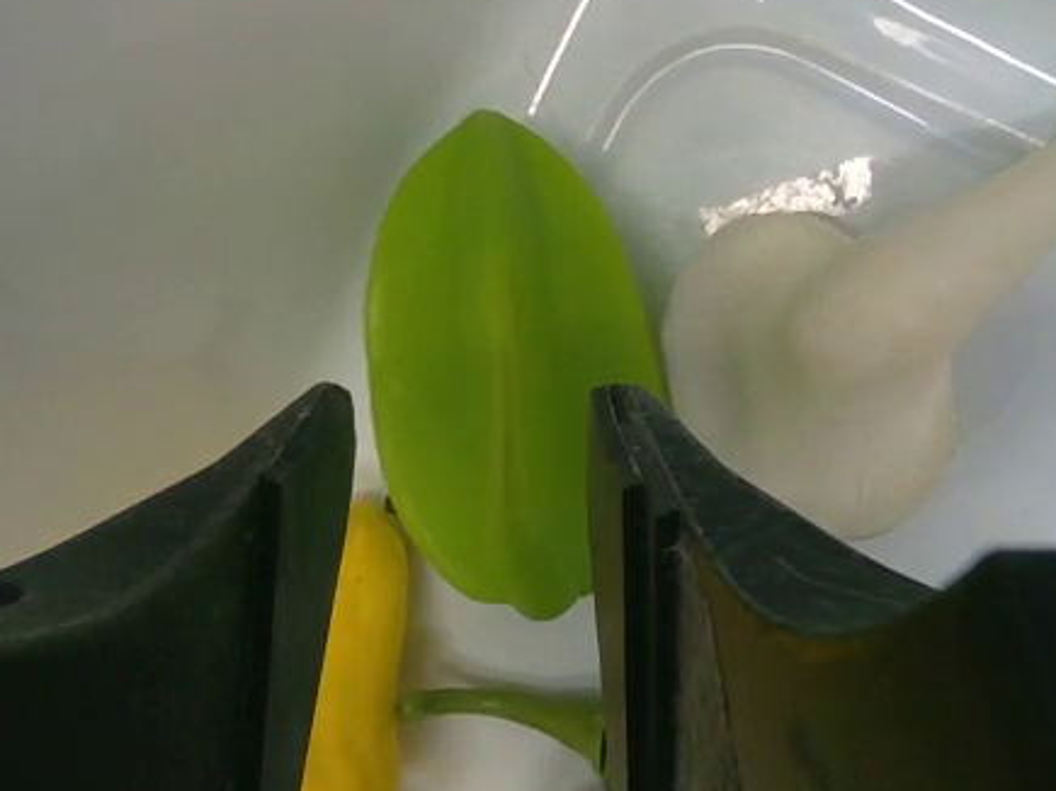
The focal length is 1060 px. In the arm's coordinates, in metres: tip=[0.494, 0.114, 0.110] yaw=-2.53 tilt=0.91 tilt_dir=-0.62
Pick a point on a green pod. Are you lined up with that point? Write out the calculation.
Green pod: pixel (506, 311)
Spot straight below the gripper: (569, 372)
Error right in the image ≈ -0.011 m
Error up in the image ≈ 0.010 m
Image right, in the arm's axes = (cos(yaw), sin(yaw)) = (cos(-2.53), sin(-2.53)) = (-0.819, -0.574)
Image up, in the arm's axes = (-sin(yaw), cos(yaw)) = (0.574, -0.819)
Move = error right · image right + error up · image up = -0.011 · (-0.819, -0.574) + 0.010 · (0.574, -0.819) = (0.015, -0.002) m
Goal = tip + move = (0.494, 0.114) + (0.015, -0.002) = (0.509, 0.112) m
Distance to move = √(0.015² + (-0.002)²) = 0.015 m
Lined up (within 0.02 m)? 0.015 < 0.02, so yes
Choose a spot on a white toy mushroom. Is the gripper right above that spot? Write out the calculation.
White toy mushroom: pixel (821, 316)
Spot straight below the gripper: (569, 372)
Error right in the image ≈ 0.043 m
Error up in the image ≈ 0.010 m
Image right, in the arm's axes = (cos(yaw), sin(yaw)) = (cos(-2.53), sin(-2.53)) = (-0.819, -0.574)
Image up, in the arm's axes = (-sin(yaw), cos(yaw)) = (0.574, -0.819)
Move = error right · image right + error up · image up = 0.043 · (-0.819, -0.574) + 0.010 · (0.574, -0.819) = (-0.029, -0.033) m
Goal = tip + move = (0.494, 0.114) + (-0.029, -0.033) = (0.465, 0.081) m
Distance to move = √((-0.029)² + (-0.033)²) = 0.044 m
Lined up (within 0.02 m)? 0.044 ≥ 0.02, so no
